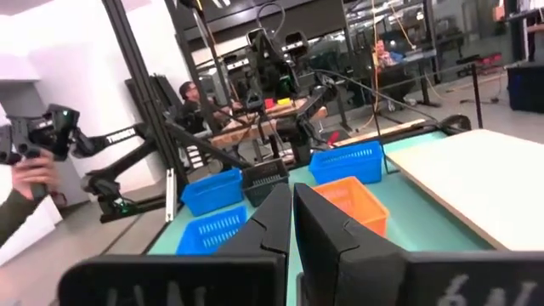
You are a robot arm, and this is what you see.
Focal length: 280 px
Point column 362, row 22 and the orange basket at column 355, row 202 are 362.1 cm apart.
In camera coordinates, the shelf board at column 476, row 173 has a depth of 39.6 cm.
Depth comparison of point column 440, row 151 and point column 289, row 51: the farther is point column 289, row 51.
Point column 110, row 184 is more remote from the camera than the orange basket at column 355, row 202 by 33.0 cm.
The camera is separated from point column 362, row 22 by 349.3 cm.
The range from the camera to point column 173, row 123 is 75.9 cm.
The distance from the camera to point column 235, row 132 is 174.1 cm.
